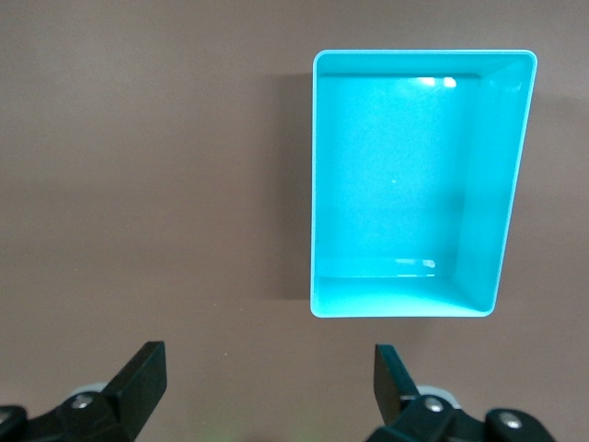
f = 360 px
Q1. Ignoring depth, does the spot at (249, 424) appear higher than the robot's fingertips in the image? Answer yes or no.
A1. No

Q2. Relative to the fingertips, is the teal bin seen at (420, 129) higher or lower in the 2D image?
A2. Higher

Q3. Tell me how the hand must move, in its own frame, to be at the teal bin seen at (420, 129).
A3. Right by 0.188 m, up by 0.151 m and forward by 0.354 m

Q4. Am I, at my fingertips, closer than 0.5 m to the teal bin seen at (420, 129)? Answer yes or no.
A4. Yes

